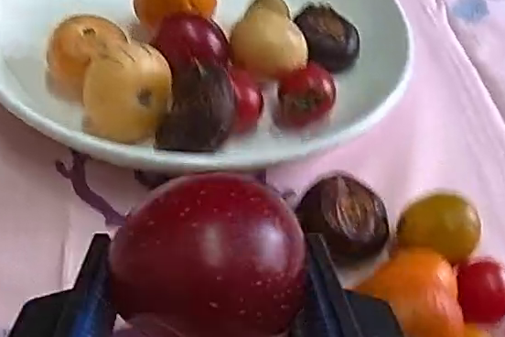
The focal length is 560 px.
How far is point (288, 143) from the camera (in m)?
0.271
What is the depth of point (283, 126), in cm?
27.7
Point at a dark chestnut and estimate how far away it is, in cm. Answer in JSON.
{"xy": [332, 40], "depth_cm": 30.5}
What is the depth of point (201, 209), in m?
0.099
